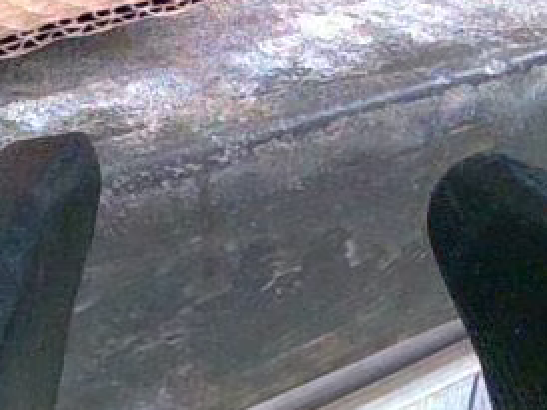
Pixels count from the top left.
Point (416, 51): less than 0.087 meters from camera?
Answer:
Nope
Point (12, 91): less than 0.08 meters from camera?
Answer:
Nope
Point (382, 89): less than 0.33 meters from camera?
Answer:
Yep
Point (368, 405): less than 0.5 meters from camera?
Answer:
Yep
